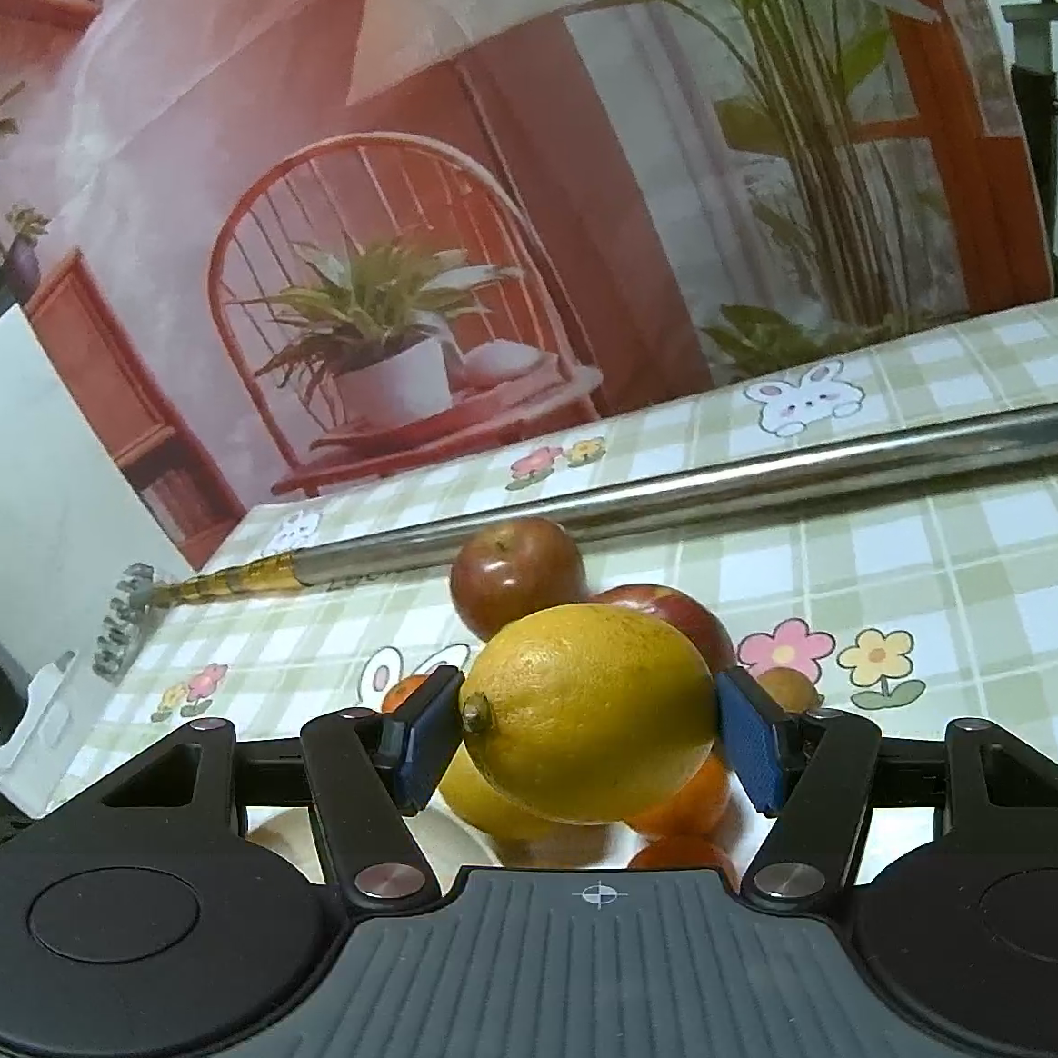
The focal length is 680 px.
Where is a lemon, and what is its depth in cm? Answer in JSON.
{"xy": [589, 713], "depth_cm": 12.6}
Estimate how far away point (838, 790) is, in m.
0.073
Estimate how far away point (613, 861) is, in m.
0.228
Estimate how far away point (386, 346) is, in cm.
71.4
